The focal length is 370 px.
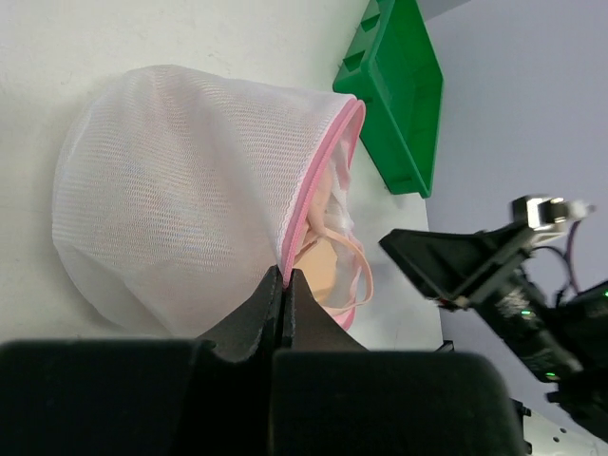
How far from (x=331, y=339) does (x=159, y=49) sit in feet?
0.95

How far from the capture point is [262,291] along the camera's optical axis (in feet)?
0.38

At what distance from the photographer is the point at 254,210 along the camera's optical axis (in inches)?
5.80

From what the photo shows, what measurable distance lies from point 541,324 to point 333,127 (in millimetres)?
308

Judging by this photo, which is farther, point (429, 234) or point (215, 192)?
point (429, 234)

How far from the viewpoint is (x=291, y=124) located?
0.15m

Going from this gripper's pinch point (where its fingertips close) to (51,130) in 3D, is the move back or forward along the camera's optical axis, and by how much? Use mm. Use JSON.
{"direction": "forward", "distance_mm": 68}

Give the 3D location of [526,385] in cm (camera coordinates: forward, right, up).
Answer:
(72.0, 43.9, -30.3)

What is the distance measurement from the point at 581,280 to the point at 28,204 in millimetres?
809

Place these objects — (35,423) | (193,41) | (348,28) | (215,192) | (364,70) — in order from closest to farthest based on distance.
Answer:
(35,423) → (215,192) → (193,41) → (364,70) → (348,28)

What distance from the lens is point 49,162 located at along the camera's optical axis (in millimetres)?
214

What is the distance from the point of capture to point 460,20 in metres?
0.79

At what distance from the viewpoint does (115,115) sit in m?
0.18

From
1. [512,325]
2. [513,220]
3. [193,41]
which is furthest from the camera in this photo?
[513,220]

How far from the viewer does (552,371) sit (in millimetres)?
339

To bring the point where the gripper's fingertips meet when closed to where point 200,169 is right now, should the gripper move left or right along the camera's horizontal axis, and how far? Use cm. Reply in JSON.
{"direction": "left", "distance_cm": 3.9}

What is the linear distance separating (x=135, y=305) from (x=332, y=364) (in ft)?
0.65

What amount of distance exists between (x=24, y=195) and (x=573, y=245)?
2.628ft

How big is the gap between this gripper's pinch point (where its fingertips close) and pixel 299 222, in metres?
0.02

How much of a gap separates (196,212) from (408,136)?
640 mm

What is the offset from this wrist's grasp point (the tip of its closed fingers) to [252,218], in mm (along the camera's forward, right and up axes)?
(0, -14, 23)

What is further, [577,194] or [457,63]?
[457,63]

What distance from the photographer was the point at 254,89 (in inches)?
6.60

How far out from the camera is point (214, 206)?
15.9cm

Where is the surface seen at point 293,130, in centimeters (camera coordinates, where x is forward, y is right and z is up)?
(14.7, -0.4, 4.0)

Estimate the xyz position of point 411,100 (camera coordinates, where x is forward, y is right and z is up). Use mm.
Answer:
(790, 233, 278)

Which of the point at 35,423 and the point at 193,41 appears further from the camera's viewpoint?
the point at 193,41
